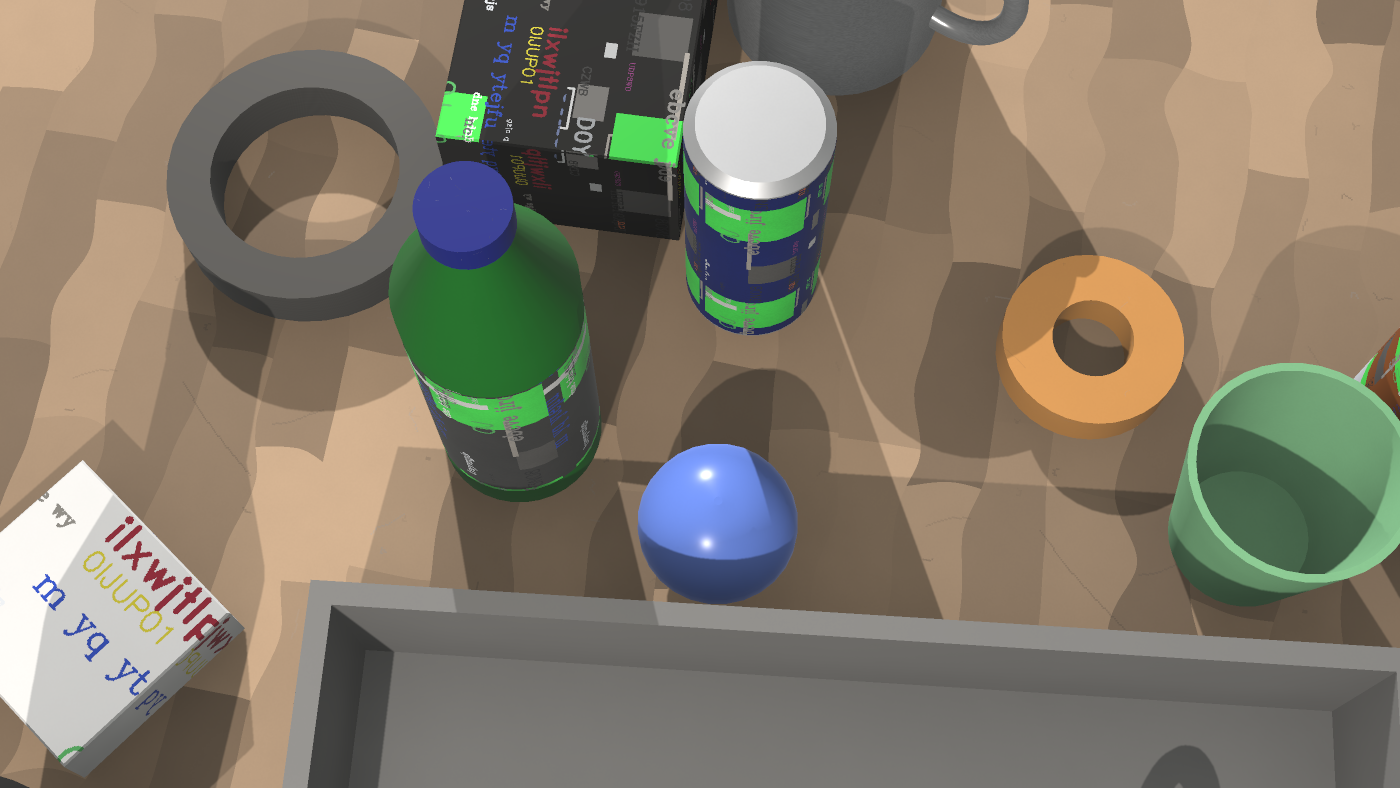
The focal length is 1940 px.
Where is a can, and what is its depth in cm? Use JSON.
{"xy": [756, 194], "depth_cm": 65.7}
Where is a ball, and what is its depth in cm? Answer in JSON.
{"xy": [717, 524], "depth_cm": 69.3}
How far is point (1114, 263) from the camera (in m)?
0.770
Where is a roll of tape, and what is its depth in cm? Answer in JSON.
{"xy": [260, 111], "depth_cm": 79.7}
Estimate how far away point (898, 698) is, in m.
0.728
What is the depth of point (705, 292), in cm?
75.4
